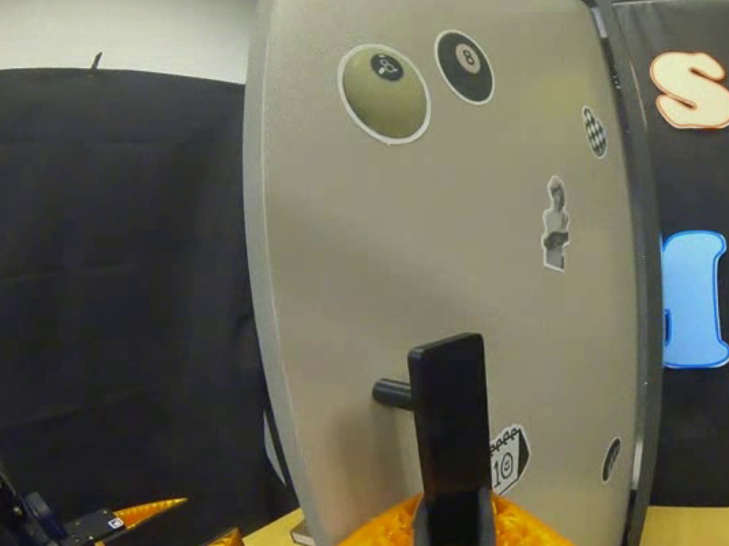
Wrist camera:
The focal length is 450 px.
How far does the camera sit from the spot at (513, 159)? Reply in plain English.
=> The distance from the camera to the spot at (513, 159) comes out to 21.4 centimeters.
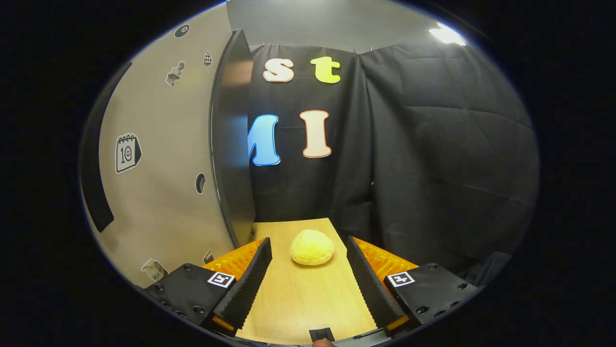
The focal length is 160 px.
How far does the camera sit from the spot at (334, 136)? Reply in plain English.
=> The distance from the camera to the spot at (334, 136) comes out to 86.7 centimeters.
